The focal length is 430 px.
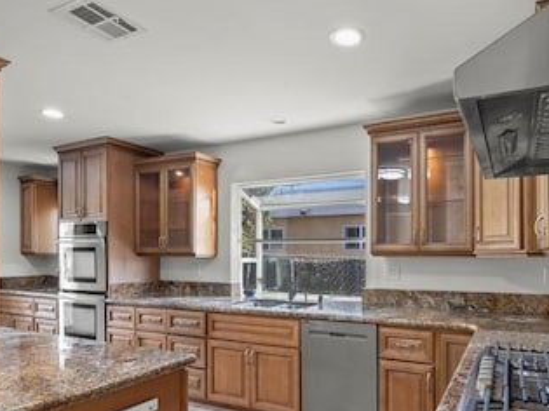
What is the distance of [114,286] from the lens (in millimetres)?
4249

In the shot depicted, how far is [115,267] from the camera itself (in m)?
4.28

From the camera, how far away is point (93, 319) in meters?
4.21

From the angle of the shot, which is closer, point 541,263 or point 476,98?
point 476,98

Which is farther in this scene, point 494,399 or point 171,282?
point 171,282

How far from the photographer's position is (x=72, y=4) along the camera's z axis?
2184 mm

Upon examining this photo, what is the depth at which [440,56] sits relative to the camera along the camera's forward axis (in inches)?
94.5

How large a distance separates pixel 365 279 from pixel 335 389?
1.00 meters

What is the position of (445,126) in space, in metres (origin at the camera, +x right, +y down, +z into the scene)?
(1.19, -0.53, 2.86)

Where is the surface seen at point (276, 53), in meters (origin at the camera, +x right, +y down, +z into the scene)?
(0.05, -0.81, 2.50)

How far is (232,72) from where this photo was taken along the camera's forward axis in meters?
2.77

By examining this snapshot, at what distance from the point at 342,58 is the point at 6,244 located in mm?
4994

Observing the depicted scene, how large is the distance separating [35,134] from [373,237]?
3.26m

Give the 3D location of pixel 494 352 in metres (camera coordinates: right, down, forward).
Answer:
(0.89, 0.59, 1.55)

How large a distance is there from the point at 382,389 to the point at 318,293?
48.0 inches

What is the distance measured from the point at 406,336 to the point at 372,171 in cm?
125

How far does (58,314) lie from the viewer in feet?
15.1

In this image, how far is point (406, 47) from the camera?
2.34 m

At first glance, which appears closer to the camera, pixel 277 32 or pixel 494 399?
pixel 494 399

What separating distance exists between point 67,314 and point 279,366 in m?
2.44

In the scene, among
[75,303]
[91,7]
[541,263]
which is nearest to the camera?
[91,7]

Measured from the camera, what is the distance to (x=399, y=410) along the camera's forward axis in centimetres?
252

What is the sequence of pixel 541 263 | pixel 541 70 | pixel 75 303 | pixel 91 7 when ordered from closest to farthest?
1. pixel 541 70
2. pixel 91 7
3. pixel 541 263
4. pixel 75 303
